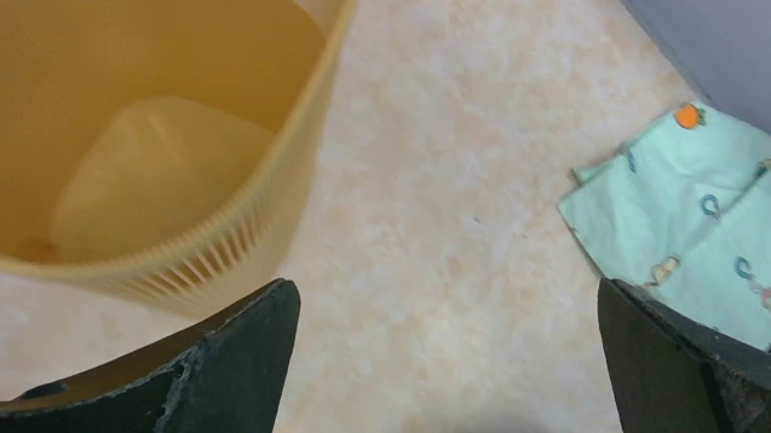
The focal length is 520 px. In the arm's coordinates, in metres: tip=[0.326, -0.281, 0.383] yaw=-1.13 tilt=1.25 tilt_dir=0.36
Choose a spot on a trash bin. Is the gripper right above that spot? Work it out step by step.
Trash bin: at (133, 50)
Going straight down, the gripper lands at: (350, 385)
Offset right in the image ≈ -0.208 m
Offset up in the image ≈ 0.263 m
Image right, in the arm's axes = (cos(yaw), sin(yaw)) = (cos(-1.13), sin(-1.13)) = (0.427, -0.904)
Image up, in the arm's axes = (-sin(yaw), cos(yaw)) = (0.904, 0.427)
Move = offset right × image right + offset up × image up = -0.208 × (0.427, -0.904) + 0.263 × (0.904, 0.427) = (0.149, 0.300) m
New position = tip + move = (0.326, -0.281) + (0.149, 0.300) = (0.475, 0.019) m
Distance to move = √(0.149² + 0.300²) = 0.335 m
Lined up (within 0.02 m)? 0.335 ≥ 0.02, so no
